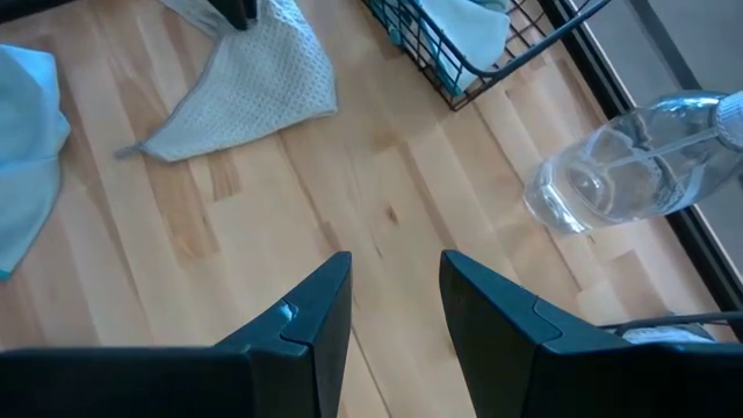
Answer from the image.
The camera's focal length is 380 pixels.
Centering the tool tip on the cloth at pixel x=35, y=127 calls for a sideways translation of 34.6 centimeters left.
Along where the gripper points, the separation between its tips and the cloth at pixel x=35, y=127 is 28.0 centimeters.
